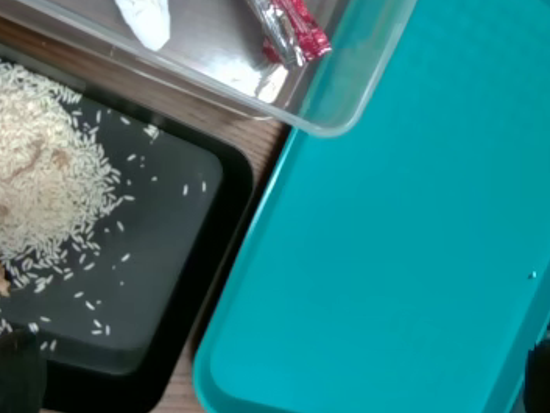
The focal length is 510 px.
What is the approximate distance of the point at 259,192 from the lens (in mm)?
355

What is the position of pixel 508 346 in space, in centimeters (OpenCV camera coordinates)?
(21.4, 12.8, 46.3)

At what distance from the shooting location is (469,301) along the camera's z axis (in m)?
0.437

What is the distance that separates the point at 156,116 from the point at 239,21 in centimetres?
8.2

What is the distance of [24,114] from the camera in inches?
11.59

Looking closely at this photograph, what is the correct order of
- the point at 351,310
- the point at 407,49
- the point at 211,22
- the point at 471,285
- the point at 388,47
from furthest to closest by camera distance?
the point at 471,285, the point at 351,310, the point at 407,49, the point at 211,22, the point at 388,47

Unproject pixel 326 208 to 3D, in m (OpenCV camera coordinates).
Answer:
(0.038, 0.001, 0.375)

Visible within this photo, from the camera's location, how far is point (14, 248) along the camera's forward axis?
30.9 centimetres

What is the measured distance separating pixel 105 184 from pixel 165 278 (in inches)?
2.95

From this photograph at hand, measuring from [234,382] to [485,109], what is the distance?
11.43 inches

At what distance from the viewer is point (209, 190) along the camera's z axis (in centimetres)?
34.4

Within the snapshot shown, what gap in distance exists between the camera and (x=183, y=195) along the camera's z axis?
0.339 metres

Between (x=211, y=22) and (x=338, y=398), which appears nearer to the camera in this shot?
(x=211, y=22)

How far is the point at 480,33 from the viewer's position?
0.389 m

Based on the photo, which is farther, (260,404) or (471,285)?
(471,285)

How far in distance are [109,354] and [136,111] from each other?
0.162 meters

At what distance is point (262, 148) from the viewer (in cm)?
35.2

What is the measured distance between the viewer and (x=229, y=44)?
32.6 centimetres

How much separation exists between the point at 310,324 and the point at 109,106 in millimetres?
214

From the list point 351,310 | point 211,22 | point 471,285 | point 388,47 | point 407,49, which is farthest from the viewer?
point 471,285

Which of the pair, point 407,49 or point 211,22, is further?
point 407,49

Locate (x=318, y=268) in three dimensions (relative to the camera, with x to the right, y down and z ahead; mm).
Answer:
(33, 46, 382)

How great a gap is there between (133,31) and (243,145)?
10.2cm
